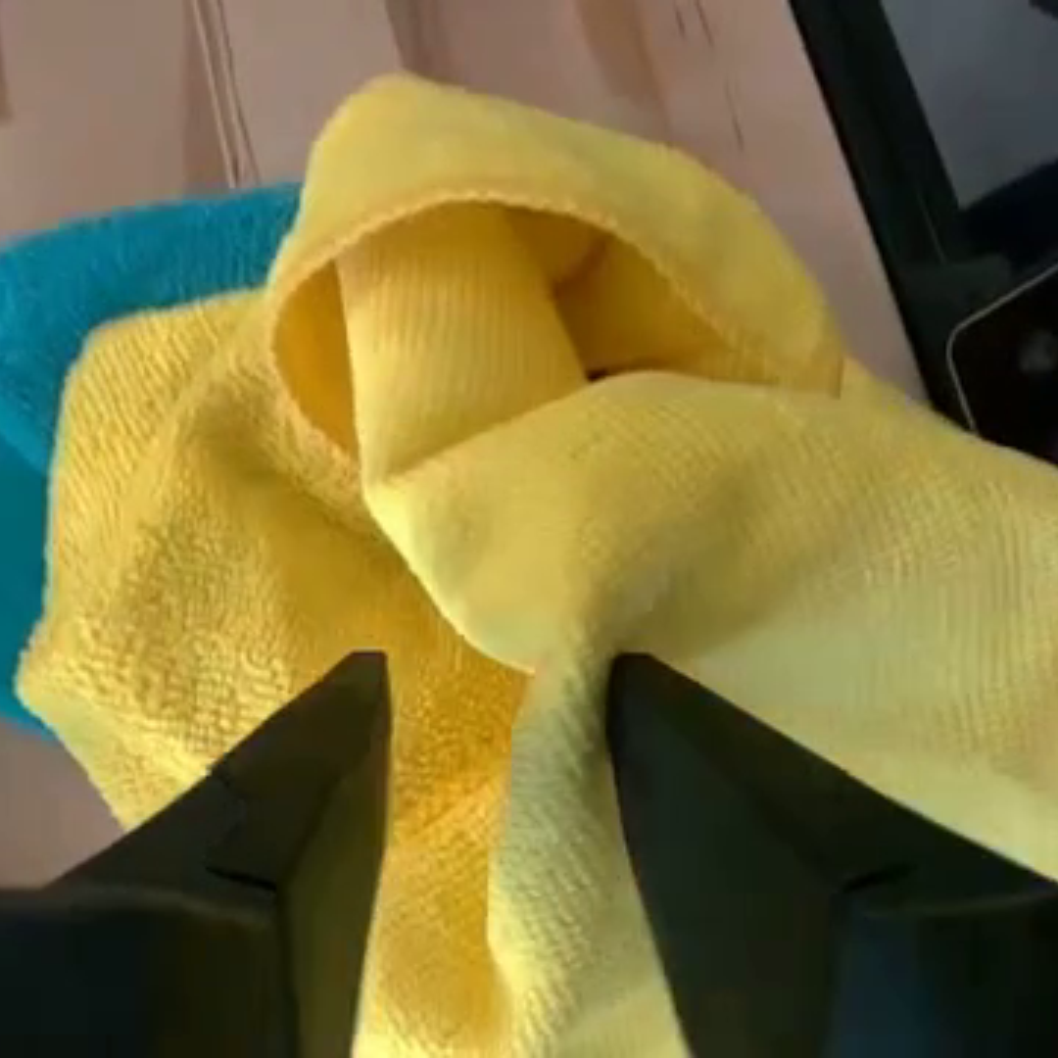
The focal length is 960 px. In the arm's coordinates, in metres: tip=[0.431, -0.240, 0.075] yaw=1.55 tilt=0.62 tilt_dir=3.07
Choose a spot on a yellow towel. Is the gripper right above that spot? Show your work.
Yellow towel: pixel (653, 474)
Going straight down, the gripper lands at: (511, 704)
Offset right in the image: about 0.015 m
Offset up in the image: about 0.024 m
Image right, in the arm's axes = (cos(yaw), sin(yaw)) = (cos(1.55), sin(1.55)) = (0.021, 1.000)
Image up, in the arm's axes = (-sin(yaw), cos(yaw)) = (-1.000, 0.021)
Move = offset right * image right + offset up * image up = 0.015 * (0.021, 1.000) + 0.024 * (-1.000, 0.021) = (-0.024, 0.016) m
New position = tip + move = (0.431, -0.240) + (-0.024, 0.016) = (0.407, -0.224) m
Length of the move = sqrt((-0.024)^2 + 0.016^2) = 0.029 m
Lined up (within 0.02 m)? 0.029 >= 0.02, so no
